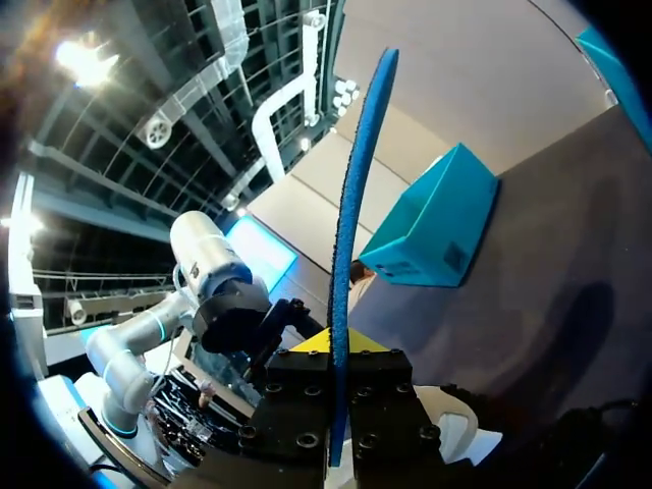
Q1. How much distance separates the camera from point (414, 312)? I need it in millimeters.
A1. 439mm.

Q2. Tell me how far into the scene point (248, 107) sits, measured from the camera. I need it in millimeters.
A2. 3714mm.

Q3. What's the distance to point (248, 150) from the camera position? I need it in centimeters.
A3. 494.6cm.

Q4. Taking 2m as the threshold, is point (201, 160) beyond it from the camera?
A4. Yes.

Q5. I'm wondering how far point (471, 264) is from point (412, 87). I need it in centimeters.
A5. 140.2cm.

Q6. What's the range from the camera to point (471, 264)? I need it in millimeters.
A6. 353mm.

